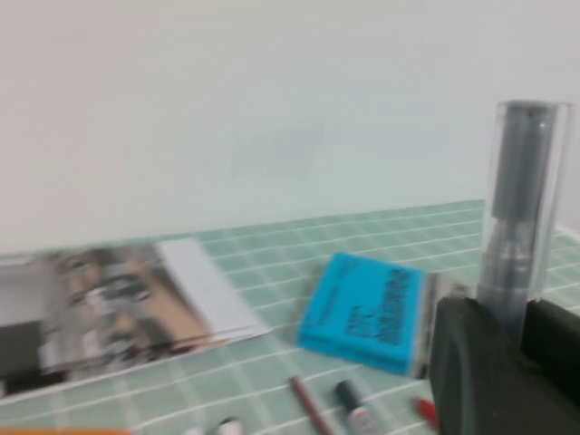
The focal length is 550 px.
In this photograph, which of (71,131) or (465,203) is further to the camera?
(465,203)

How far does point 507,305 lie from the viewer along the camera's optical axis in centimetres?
10.4

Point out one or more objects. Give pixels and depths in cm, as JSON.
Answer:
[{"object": "pen", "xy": [522, 195], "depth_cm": 9.9}]

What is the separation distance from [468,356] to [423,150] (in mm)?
783

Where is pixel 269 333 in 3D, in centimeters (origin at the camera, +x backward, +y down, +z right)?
(-53.8, 10.7, -1.4)

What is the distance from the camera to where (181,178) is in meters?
0.680

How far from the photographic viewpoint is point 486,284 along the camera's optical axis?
107 millimetres

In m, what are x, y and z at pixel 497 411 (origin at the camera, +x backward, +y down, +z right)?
(-0.074, 0.025, 0.029)

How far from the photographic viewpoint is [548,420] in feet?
0.237

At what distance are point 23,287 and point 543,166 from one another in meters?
0.543

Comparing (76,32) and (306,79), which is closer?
(76,32)

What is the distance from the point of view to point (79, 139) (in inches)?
23.63

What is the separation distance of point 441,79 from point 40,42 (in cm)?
52.4

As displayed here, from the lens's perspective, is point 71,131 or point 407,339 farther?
point 71,131

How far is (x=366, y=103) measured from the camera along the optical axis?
753mm

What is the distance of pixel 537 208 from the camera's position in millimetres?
100

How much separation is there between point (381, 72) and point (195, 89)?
258 millimetres

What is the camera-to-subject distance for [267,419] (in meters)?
0.435
